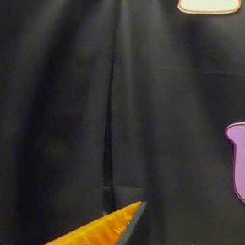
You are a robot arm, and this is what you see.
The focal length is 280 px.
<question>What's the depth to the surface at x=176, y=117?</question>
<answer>0.702 m</answer>
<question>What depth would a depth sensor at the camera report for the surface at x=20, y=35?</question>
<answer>0.448 m</answer>
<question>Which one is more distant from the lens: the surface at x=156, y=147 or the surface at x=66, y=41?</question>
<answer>the surface at x=156, y=147</answer>
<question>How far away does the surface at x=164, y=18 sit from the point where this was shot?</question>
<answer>0.685 m</answer>
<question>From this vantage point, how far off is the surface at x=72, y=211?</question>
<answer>0.606 m</answer>
